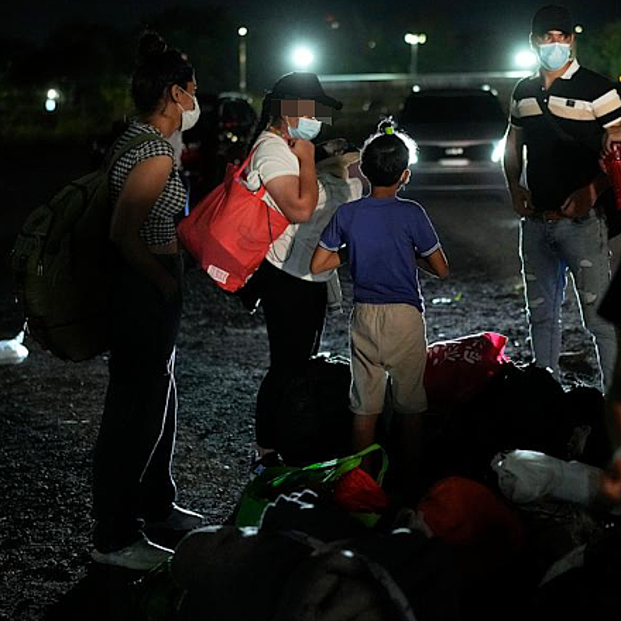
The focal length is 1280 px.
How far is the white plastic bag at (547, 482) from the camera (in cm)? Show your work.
Edge pixels: (492, 470), (603, 476)
Physical size ≈ 38.7 cm
Apparent size = √((603 − 492)² + (476 − 470)²) = 111 px
Distance from the camera = focal length × physical size ÷ apparent size = 1280 × 38.7 ÷ 111 = 446.3 cm
